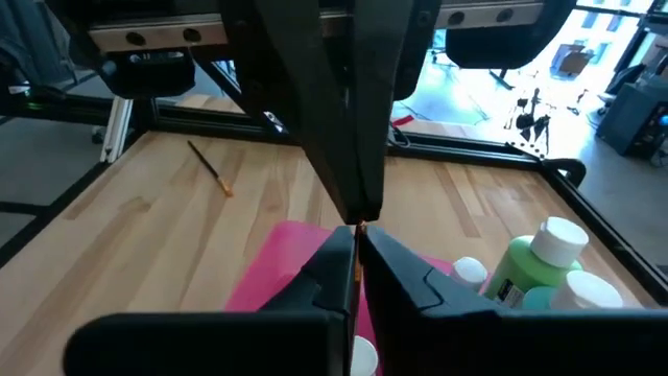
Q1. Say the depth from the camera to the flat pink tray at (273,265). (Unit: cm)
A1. 34.4 cm.

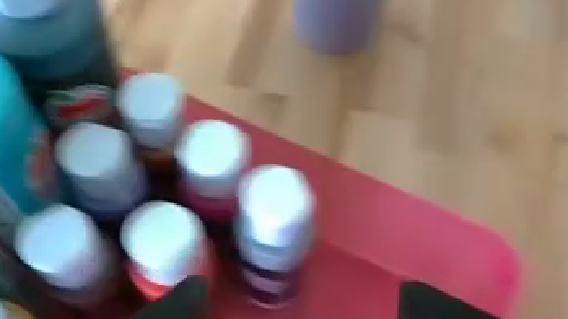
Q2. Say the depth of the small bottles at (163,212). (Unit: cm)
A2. 19.9 cm.

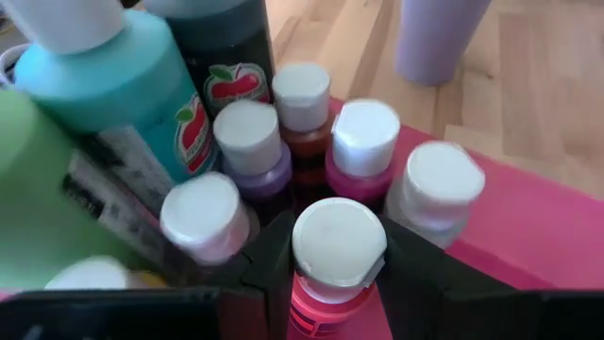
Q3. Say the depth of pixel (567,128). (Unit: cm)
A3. 24.4 cm.

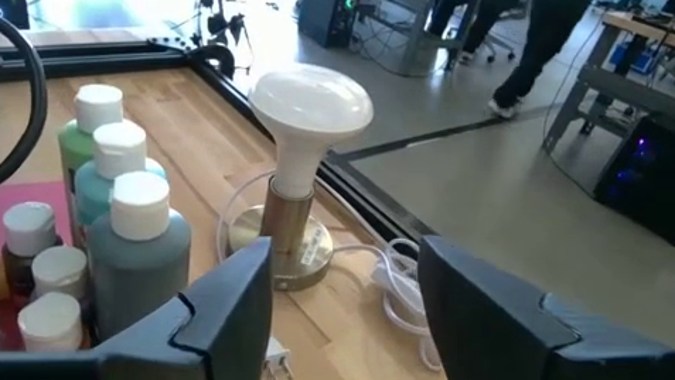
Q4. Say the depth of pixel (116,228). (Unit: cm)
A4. 20.5 cm.

